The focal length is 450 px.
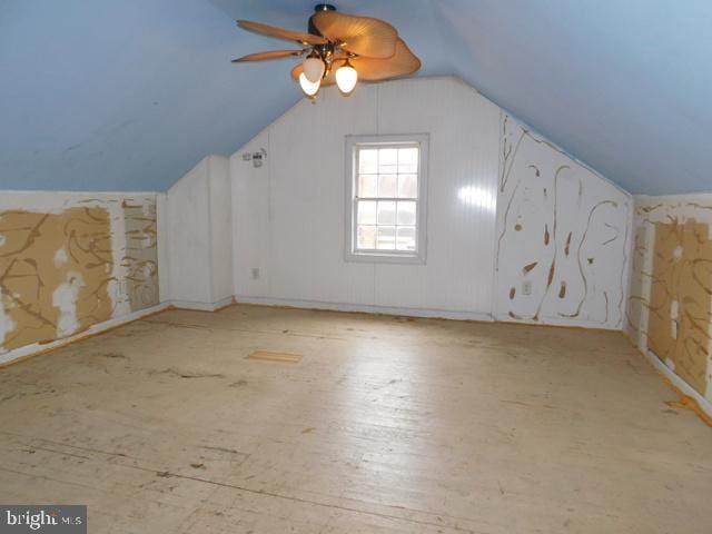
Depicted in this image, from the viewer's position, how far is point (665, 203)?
137 inches

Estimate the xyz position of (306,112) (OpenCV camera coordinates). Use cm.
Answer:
(-56, -173, 509)

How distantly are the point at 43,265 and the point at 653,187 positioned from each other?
192 inches

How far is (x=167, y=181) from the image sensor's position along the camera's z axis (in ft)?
16.3

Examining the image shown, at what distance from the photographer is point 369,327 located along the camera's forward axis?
4.59 meters

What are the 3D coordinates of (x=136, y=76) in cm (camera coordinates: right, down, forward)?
(-149, -129, 307)

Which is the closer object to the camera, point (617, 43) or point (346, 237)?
point (617, 43)

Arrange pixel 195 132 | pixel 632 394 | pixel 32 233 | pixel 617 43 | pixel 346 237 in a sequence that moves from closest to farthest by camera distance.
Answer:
pixel 617 43 → pixel 632 394 → pixel 32 233 → pixel 195 132 → pixel 346 237

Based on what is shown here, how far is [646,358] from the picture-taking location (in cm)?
371

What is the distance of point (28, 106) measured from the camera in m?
2.71

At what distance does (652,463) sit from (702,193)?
1713mm

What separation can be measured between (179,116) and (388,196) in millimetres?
2298

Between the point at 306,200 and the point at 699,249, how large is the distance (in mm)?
3663

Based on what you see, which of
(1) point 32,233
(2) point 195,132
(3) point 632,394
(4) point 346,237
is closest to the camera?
(3) point 632,394

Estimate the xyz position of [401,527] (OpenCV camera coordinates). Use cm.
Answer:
(18, 104, 180)

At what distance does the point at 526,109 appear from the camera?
3865 millimetres

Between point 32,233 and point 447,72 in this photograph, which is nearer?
point 32,233

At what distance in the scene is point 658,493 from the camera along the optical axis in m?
2.02

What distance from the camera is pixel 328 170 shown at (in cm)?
511

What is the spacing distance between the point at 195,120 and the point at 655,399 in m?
4.20

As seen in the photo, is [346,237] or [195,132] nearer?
[195,132]

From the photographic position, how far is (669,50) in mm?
1651

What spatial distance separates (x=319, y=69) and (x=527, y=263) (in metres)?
3.14
